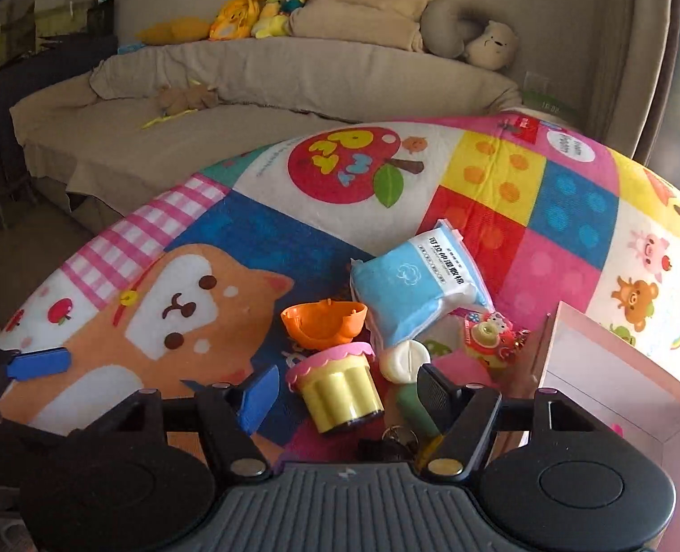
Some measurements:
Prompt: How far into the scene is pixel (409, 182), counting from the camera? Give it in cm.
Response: 32.8 cm

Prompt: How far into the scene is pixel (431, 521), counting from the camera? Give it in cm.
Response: 4.0 cm

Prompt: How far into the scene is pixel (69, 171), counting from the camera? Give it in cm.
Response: 84.8 cm

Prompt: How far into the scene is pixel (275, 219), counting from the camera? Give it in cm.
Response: 33.9 cm

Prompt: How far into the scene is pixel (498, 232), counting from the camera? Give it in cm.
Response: 30.5 cm

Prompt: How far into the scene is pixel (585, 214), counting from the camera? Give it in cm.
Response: 28.5 cm

